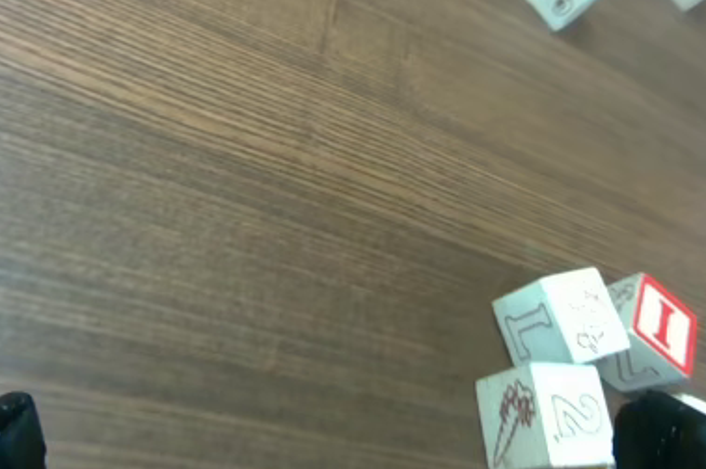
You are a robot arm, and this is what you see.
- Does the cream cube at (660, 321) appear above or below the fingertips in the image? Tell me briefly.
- In the image, the cream cube at (660, 321) is above the fingertips.
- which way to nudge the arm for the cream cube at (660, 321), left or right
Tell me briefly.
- Right for the cream cube at (660, 321).
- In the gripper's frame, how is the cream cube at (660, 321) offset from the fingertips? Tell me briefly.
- Shift 117 mm right, 60 mm down and 109 mm forward.
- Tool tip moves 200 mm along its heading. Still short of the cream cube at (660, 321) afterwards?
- Nope
